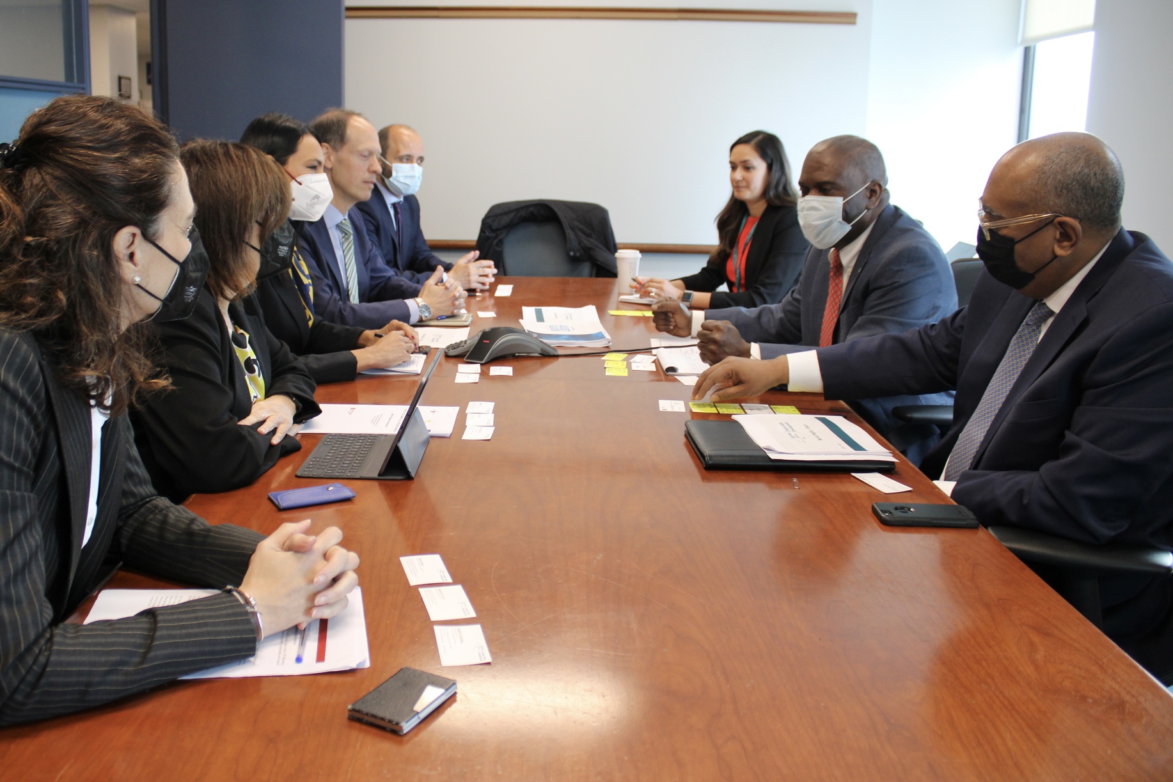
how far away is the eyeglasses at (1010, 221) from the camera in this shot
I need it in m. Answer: 1.86 m
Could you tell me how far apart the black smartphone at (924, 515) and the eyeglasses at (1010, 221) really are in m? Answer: 0.56 m
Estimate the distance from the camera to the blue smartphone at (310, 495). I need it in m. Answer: 1.62 m
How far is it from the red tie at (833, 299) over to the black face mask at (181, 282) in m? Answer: 1.68 m
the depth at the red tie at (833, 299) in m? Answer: 2.64 m
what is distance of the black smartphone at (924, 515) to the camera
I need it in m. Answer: 1.59 m
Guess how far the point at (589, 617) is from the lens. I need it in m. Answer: 1.32 m
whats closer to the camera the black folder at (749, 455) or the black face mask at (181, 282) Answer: the black face mask
